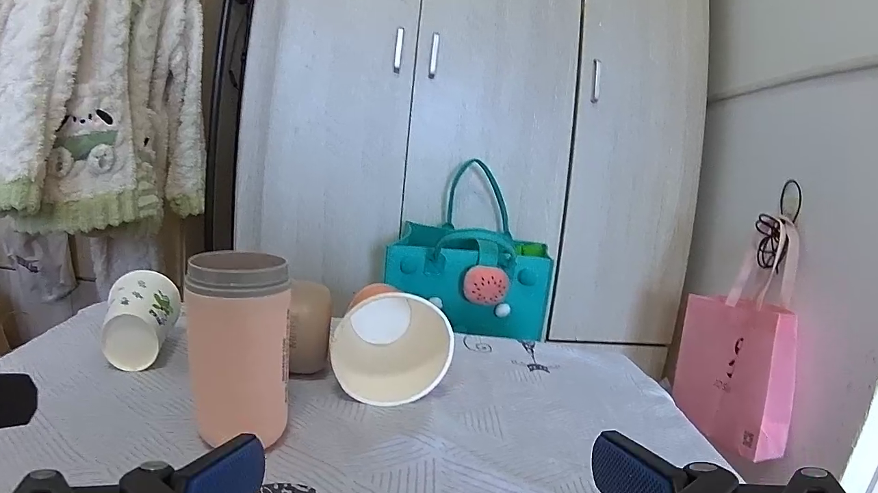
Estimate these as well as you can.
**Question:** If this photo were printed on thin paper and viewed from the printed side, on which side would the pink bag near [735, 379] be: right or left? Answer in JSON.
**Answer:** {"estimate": "right"}

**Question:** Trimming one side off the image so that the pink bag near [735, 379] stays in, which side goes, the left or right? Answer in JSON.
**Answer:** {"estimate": "left"}

